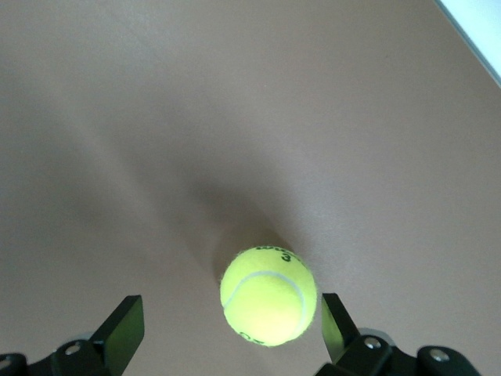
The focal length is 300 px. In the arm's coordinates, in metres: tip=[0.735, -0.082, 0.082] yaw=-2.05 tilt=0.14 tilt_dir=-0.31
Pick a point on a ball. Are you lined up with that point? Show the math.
Ball: at (268, 294)
Going straight down, the gripper lands at: (236, 285)
Error right in the image ≈ 0.020 m
Error up in the image ≈ -0.003 m
Image right, in the arm's axes = (cos(yaw), sin(yaw)) = (cos(-2.05), sin(-2.05)) = (-0.461, -0.887)
Image up, in the arm's axes = (-sin(yaw), cos(yaw)) = (0.887, -0.461)
Move = error right · image right + error up · image up = 0.020 · (-0.461, -0.887) + (-0.003) · (0.887, -0.461) = (-0.012, -0.016) m
Goal = tip + move = (0.735, -0.082) + (-0.012, -0.016) = (0.723, -0.098) m
Distance to move = √((-0.012)² + (-0.016)²) = 0.02000 m
Lined up (within 0.02 m)? 0.02000 ≥ 0.02, so no
